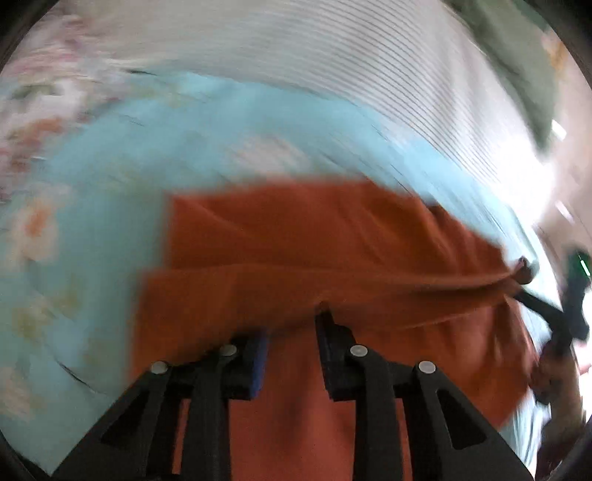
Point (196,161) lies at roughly 16.6 centimetres from the camera.
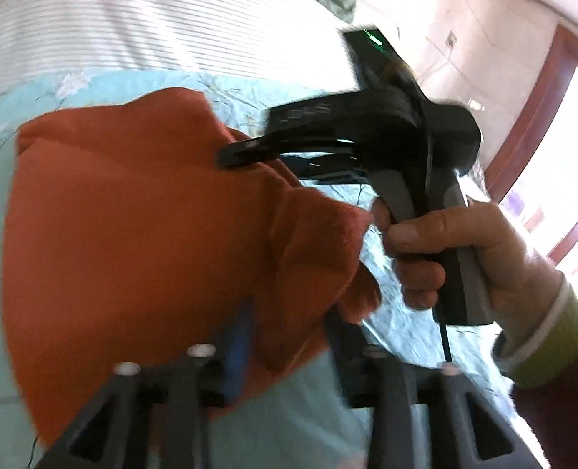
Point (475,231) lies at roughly 9.2 centimetres from the camera.
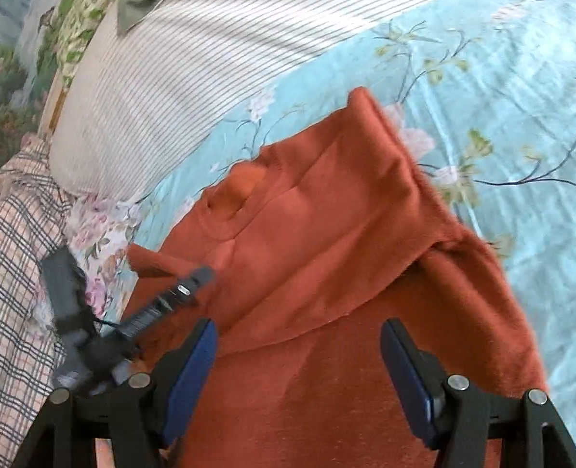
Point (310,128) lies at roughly 33.6 centimetres from the camera.
